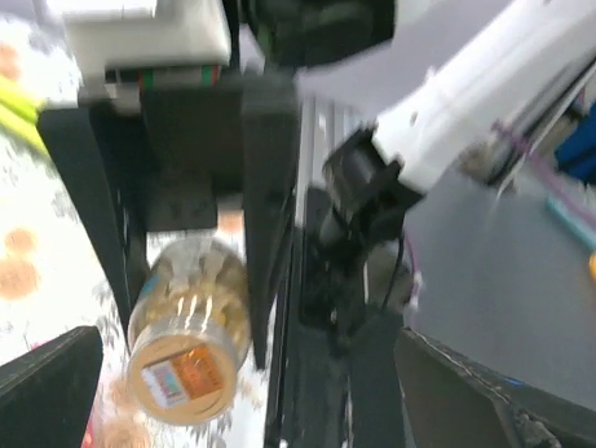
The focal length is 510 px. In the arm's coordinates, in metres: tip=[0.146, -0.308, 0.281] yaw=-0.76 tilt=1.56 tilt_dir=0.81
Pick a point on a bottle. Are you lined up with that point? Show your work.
Bottle: at (190, 315)
Spot straight below the gripper: (213, 400)
Error right in the image: about -0.013 m
Error up in the image: about 0.025 m
Image right, in the arm's axes = (cos(yaw), sin(yaw)) = (cos(-0.76), sin(-0.76)) = (0.725, -0.689)
Image up, in the arm's axes = (-sin(yaw), cos(yaw)) = (0.689, 0.725)
Move = error right * image right + error up * image up = -0.013 * (0.725, -0.689) + 0.025 * (0.689, 0.725) = (0.008, 0.027) m
Goal = tip + move = (0.146, -0.308) + (0.008, 0.027) = (0.154, -0.281) m
Distance to move = sqrt(0.008^2 + 0.027^2) = 0.028 m
Lined up (within 0.02 m)? 0.028 >= 0.02, so no
